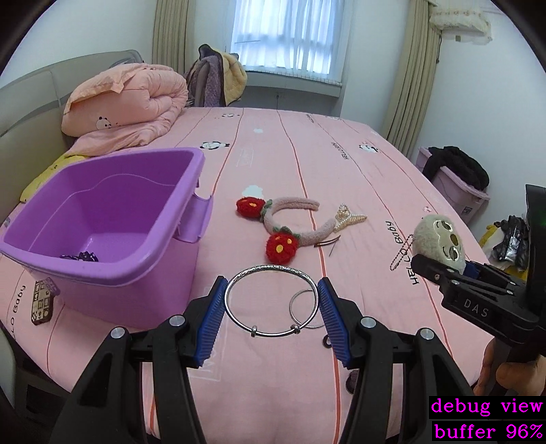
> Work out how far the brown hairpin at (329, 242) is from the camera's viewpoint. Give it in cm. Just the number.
42.3
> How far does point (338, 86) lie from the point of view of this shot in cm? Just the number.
204.4
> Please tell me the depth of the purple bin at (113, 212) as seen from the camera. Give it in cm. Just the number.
34.6
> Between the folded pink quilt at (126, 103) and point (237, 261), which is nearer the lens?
point (237, 261)
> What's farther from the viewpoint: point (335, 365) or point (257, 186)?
point (257, 186)
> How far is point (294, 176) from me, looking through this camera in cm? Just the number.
63.3
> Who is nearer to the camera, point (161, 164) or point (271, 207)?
point (161, 164)
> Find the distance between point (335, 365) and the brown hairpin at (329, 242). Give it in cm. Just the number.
24.6
